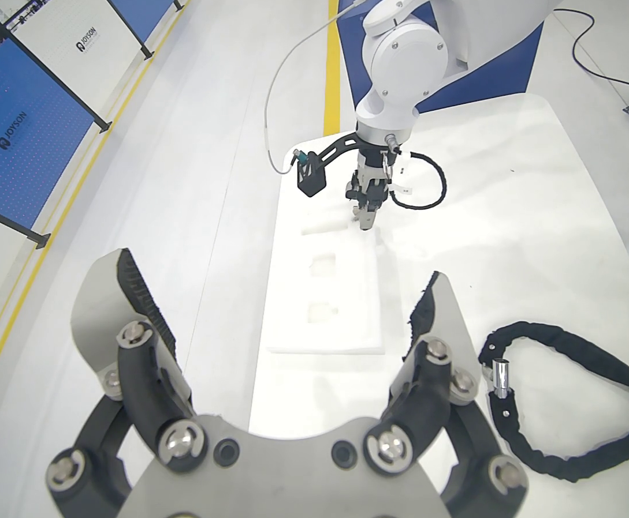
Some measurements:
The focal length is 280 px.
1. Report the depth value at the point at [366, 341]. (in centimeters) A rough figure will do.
44 cm.
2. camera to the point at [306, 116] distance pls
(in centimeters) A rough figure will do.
182 cm.
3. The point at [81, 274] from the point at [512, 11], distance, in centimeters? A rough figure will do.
243 cm.
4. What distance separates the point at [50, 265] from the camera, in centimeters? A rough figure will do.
196 cm.
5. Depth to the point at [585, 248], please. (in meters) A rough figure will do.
0.44 m.
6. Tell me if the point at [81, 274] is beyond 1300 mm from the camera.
Yes.
